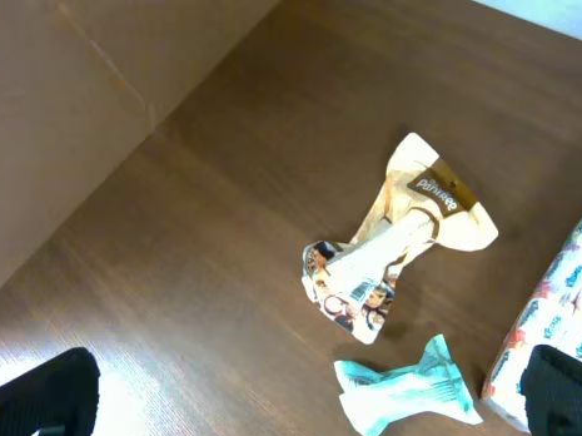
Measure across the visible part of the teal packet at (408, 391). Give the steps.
Actual span ≈ 11.4 cm
Edge pixels: (343, 409), (461, 378)
Apparent span = √((461 - 343)² + (409 - 378)²) = 122 px
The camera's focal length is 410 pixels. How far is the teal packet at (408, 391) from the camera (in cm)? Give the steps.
Distance from the camera = focal length · actual span / apparent span = 410 · 11.4 / 122 = 38.3 cm
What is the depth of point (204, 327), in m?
0.47
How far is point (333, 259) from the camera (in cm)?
43.6
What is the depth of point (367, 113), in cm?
54.3
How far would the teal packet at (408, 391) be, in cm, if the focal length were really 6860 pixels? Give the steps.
Distance from the camera = focal length · actual span / apparent span = 6860 · 11.4 / 122 = 641.0 cm
